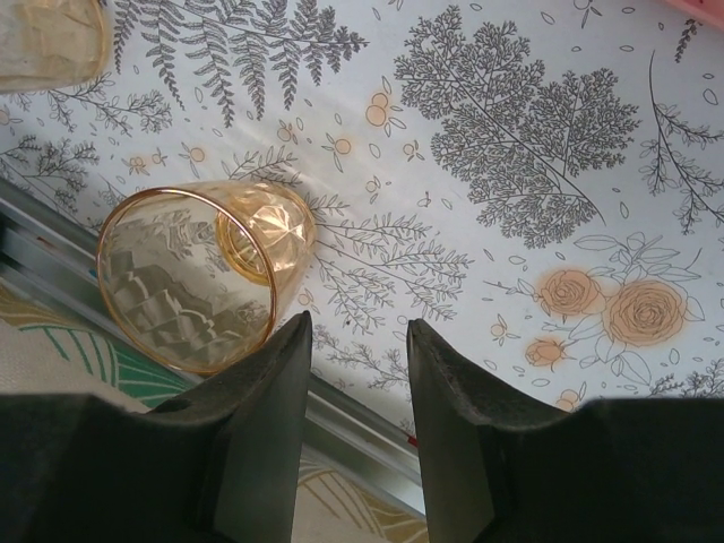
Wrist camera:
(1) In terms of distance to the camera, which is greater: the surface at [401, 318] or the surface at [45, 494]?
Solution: The surface at [401, 318]
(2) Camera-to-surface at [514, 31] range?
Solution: 8.2 inches
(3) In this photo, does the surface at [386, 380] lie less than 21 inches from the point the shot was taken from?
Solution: Yes
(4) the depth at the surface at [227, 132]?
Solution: 10.0 inches
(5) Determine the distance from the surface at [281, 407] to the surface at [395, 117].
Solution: 7.0 inches
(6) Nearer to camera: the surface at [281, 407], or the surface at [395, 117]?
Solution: The surface at [281, 407]
